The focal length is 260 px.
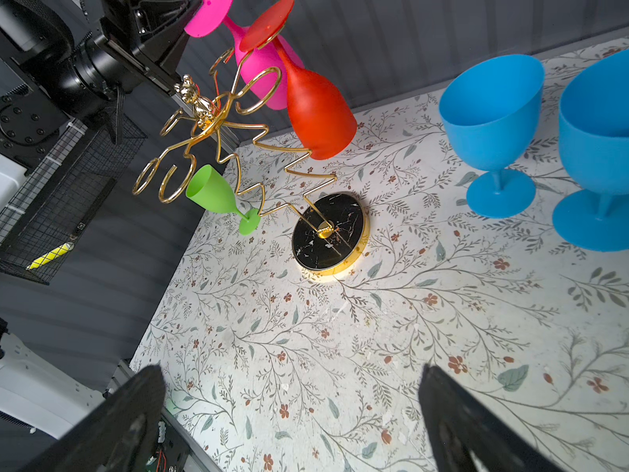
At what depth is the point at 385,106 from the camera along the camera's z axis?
0.592m

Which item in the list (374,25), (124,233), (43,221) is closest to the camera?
(374,25)

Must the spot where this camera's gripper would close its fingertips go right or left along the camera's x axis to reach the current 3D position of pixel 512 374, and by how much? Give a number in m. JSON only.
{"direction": "right", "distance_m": 0.213}

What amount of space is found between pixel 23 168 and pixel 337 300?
17.07 inches

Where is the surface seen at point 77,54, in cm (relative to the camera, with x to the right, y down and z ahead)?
(-26.2, -18.8, 26.5)

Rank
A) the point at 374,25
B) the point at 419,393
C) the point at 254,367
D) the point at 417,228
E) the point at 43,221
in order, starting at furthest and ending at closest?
the point at 43,221
the point at 374,25
the point at 254,367
the point at 417,228
the point at 419,393

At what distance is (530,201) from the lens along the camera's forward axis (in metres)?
0.360

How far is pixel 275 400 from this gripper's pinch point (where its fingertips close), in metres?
0.381

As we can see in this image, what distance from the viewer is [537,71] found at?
252mm

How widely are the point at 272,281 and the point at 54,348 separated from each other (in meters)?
0.574

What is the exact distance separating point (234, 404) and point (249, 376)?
0.158 ft

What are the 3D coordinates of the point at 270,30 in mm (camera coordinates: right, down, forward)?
(-49, -208, 278)

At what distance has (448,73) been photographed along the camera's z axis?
545mm

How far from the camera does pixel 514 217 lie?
363 mm

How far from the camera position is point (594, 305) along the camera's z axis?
0.290 meters

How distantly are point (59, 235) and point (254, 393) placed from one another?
20.12 inches

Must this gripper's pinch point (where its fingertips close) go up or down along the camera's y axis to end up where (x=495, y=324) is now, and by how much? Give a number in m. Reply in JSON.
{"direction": "down", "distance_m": 0.046}

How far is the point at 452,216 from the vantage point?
15.96 inches

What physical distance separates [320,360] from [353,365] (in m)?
0.053

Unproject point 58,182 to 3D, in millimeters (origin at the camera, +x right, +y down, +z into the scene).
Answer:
(-604, -118, 568)

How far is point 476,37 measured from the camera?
47.9cm

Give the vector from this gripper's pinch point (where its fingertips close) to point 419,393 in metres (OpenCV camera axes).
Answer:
(0.048, 0.007, 0.009)

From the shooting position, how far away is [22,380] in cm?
31.2

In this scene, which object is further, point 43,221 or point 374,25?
point 43,221

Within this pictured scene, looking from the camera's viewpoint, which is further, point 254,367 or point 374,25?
point 374,25

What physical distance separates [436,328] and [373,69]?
0.504 meters

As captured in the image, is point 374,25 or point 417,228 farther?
point 374,25
